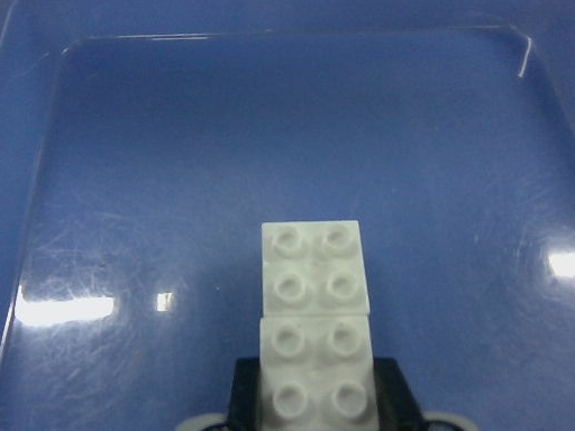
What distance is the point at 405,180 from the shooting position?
0.671 feet

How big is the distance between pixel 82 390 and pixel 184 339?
0.034m

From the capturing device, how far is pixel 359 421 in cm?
13.9

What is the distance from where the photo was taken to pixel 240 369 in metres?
0.150

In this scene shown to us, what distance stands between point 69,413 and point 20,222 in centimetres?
7.1

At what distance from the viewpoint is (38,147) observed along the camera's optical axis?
0.671ft

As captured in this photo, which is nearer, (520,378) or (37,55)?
(520,378)

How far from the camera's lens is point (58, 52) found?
229mm

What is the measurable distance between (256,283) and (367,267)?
4.0 centimetres

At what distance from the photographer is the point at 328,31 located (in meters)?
0.245

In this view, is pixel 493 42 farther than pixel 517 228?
Yes

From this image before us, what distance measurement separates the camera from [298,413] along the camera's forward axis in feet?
0.453

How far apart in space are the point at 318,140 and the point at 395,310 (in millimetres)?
76

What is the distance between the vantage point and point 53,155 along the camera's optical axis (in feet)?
0.673

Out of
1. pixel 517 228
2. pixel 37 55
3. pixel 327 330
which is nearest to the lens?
pixel 327 330

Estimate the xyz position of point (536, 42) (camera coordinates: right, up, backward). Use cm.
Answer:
(11.6, 8.1, -24.3)

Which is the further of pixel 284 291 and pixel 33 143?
pixel 33 143

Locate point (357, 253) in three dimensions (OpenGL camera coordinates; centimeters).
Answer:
(2.2, -1.2, -16.5)

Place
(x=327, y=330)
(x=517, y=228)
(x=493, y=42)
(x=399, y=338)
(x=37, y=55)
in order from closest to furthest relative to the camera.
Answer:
(x=327, y=330)
(x=399, y=338)
(x=517, y=228)
(x=37, y=55)
(x=493, y=42)

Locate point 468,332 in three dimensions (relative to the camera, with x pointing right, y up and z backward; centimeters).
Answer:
(6.0, -3.9, -17.5)

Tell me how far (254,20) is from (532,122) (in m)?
0.130

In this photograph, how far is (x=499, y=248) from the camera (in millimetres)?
191
